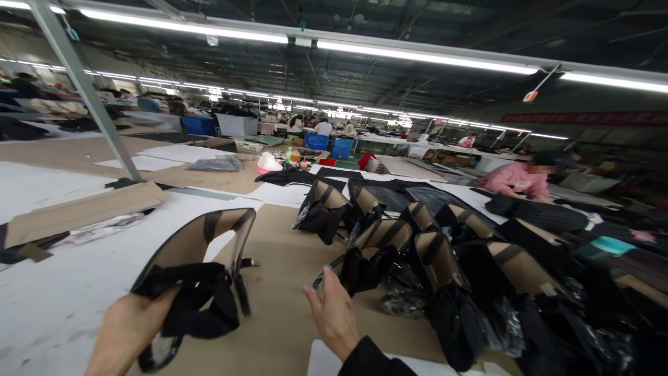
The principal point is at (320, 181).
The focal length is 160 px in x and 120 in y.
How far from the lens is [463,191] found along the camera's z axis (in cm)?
165.6

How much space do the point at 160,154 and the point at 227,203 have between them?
125.8cm

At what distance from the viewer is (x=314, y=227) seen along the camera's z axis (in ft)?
2.03

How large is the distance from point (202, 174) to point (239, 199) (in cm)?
51.6

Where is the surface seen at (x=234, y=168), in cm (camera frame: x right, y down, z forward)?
(-68.5, -13.9, 128.4)

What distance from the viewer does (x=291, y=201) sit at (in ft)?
3.11

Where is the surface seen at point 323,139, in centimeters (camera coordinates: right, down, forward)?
(6.3, -146.0, 426.1)

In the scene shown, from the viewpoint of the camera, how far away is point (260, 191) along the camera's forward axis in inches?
39.80

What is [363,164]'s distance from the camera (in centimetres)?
284.4

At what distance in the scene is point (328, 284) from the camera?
297 millimetres

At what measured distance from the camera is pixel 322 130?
490.0cm

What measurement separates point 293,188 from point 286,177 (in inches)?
5.82

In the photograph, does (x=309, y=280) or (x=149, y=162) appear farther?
(x=149, y=162)

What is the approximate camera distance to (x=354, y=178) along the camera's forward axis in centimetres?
145.9

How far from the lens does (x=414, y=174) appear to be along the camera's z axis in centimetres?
185.7

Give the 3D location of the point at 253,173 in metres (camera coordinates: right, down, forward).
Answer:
(-0.528, -0.078, 1.262)

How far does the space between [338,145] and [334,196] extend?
3.84m

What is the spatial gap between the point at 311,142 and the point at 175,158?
301.7 centimetres

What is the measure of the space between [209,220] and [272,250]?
0.33 metres
